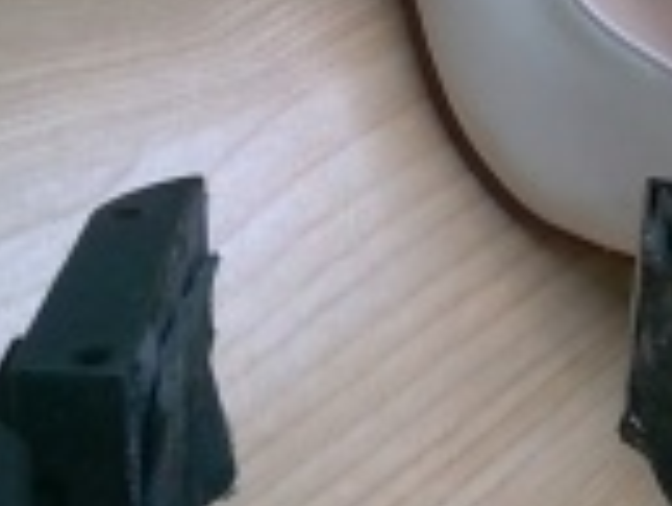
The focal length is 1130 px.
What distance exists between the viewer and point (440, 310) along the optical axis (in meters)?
0.207

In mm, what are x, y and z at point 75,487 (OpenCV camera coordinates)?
(-18, 16, 76)

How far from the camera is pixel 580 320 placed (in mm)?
223

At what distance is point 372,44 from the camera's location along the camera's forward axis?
0.227 meters

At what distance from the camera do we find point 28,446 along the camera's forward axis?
0.247ft

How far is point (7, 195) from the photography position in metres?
0.176

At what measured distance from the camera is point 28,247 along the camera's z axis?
17.4cm

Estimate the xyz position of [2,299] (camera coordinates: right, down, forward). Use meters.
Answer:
(-0.050, 0.007, 0.168)

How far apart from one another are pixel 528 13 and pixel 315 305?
6.6 cm

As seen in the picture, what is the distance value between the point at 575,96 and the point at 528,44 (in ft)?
0.043

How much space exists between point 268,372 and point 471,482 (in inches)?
1.62

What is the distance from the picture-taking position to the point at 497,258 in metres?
0.220

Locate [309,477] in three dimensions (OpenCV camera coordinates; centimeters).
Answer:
(-0.4, 3.6, 18.1)

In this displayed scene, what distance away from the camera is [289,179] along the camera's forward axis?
0.203 meters

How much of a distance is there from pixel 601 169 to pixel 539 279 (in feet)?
0.093

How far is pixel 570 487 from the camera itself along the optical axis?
205 millimetres
